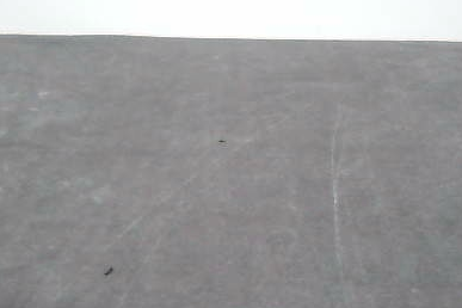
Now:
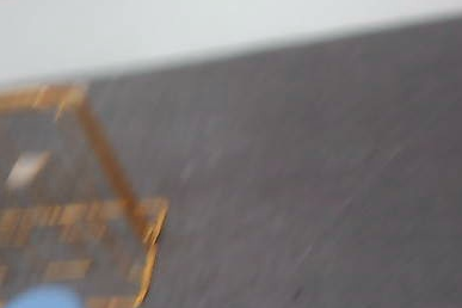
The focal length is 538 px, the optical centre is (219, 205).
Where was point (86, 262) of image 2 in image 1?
out of view
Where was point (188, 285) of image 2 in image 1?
out of view
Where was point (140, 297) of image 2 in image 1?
out of view
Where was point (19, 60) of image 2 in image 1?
out of view
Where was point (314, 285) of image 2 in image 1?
[133, 263]
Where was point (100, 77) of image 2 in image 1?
out of view
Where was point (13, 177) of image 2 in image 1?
out of view
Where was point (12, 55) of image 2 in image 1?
out of view
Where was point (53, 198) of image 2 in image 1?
out of view
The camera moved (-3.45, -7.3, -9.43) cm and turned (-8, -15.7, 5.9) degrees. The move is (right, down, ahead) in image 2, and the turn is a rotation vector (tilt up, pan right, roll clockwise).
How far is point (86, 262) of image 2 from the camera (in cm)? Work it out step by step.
In image 1: out of view, so can't triangulate
Depth by eye: about 49.6 cm
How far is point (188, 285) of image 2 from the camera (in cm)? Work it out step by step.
In image 1: out of view, so can't triangulate
Depth by eye: about 44.6 cm
